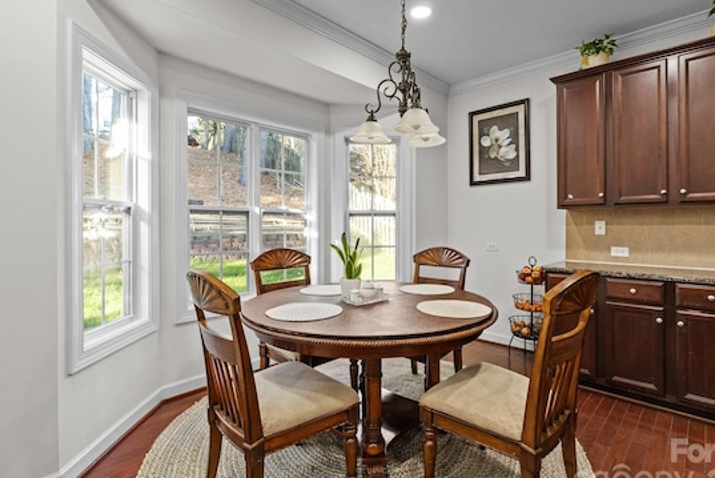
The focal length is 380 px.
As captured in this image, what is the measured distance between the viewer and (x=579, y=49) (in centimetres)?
304

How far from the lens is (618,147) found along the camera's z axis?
2.78 m

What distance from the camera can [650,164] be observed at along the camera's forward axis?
2.65 metres

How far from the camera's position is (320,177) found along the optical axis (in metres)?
3.86

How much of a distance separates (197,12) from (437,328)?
7.42 feet

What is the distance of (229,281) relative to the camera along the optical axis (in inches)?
131

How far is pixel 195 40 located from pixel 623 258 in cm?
366

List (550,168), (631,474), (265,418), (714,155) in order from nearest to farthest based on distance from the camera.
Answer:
(265,418) → (631,474) → (714,155) → (550,168)

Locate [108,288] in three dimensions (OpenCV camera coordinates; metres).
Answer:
(-1.56, 0.31, 2.51)

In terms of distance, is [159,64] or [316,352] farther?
[159,64]

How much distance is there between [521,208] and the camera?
3747 mm

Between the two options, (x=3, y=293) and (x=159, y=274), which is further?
(x=159, y=274)

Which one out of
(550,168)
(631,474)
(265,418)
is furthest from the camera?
(550,168)

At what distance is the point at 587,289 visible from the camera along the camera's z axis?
1.39 m

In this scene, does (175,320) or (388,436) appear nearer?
(388,436)

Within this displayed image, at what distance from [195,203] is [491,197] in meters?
2.86

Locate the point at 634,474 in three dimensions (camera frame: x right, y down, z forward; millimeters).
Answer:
(1377, 1169, 1820)

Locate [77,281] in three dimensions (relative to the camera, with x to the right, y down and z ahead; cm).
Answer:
(-140, 21, 201)

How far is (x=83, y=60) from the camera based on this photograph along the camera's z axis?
215 centimetres

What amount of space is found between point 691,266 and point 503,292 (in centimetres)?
156

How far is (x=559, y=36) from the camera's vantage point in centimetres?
307

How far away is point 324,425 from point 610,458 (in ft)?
5.12

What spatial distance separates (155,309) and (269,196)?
4.38 ft
